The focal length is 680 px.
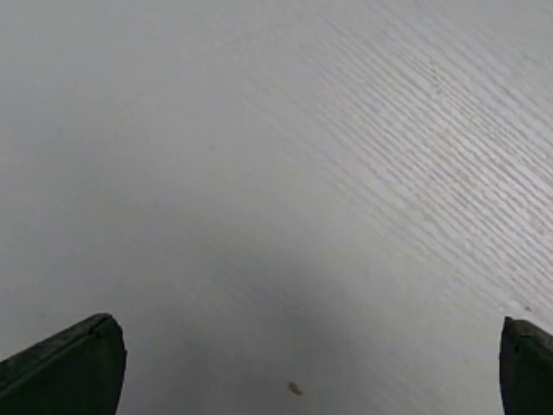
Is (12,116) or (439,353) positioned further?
(12,116)

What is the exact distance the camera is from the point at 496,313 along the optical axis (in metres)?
0.269

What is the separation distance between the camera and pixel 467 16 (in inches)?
10.80

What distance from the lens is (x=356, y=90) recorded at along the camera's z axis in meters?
0.279

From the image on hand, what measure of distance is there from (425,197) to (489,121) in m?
0.040

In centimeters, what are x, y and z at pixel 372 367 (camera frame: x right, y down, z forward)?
(4.0, 6.6, 27.5)

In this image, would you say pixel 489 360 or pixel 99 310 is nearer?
pixel 489 360

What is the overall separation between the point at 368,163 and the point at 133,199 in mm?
99

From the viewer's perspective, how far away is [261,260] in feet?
0.927

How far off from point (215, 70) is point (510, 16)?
0.401 ft

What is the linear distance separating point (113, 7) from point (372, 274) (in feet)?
0.506

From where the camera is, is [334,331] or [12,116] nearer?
[334,331]

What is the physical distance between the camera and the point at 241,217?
0.933 feet

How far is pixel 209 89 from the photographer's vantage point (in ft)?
0.943

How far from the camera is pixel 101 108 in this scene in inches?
11.55

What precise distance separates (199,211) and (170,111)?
4.3 cm

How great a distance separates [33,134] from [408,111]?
6.20 inches

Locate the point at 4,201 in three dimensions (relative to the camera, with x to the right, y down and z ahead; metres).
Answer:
(-0.115, -0.002, 0.298)

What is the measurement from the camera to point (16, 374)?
10.8cm

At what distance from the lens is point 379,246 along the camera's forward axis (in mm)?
276

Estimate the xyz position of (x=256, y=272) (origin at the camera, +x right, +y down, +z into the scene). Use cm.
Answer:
(-0.8, 2.7, 28.3)
